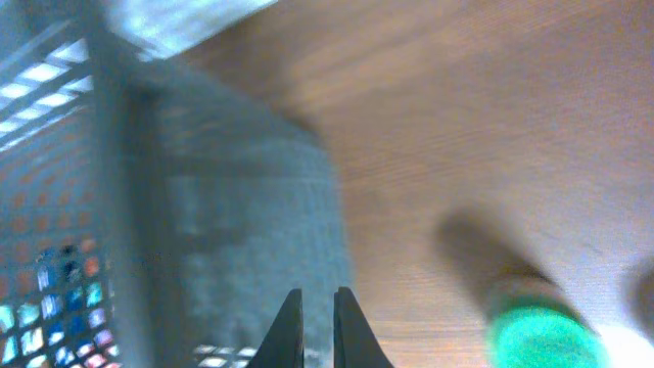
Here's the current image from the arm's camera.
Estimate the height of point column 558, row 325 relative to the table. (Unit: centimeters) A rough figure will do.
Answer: Approximately 8 centimetres.
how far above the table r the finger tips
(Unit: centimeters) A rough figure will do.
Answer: Approximately 26 centimetres.
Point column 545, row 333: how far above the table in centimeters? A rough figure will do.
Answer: Approximately 8 centimetres.
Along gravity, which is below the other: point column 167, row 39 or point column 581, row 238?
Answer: Point column 581, row 238.
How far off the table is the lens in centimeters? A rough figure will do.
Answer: Approximately 34 centimetres.
